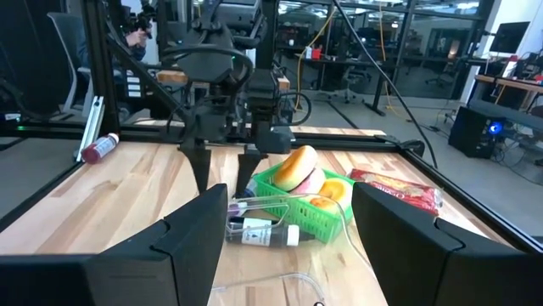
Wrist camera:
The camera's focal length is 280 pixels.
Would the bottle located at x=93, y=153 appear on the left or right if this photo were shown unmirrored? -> Left
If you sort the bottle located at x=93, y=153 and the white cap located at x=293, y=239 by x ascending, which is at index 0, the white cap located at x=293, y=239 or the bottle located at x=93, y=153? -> The bottle
